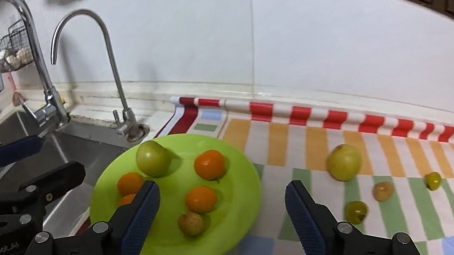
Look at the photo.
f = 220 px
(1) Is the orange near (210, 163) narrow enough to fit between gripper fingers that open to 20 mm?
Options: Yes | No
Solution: No
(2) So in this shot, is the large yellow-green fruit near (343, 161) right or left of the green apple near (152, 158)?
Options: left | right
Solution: right
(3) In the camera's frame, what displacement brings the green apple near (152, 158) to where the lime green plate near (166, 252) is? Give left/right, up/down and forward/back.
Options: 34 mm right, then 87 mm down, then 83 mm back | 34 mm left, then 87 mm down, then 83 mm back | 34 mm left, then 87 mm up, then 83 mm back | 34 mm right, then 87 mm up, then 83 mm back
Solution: 34 mm right, then 87 mm down, then 83 mm back
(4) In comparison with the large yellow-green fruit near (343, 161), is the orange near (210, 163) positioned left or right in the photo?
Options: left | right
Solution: left
